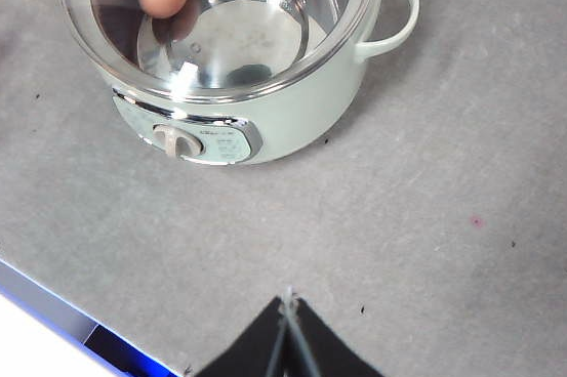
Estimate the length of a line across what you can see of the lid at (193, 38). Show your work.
Physical size: about 19.5 cm
Edge pixels: (77, 38), (347, 38)
Size in the image = 347 - 77 = 270 px
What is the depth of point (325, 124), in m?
0.407
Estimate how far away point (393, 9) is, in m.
0.482
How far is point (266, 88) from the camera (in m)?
0.319
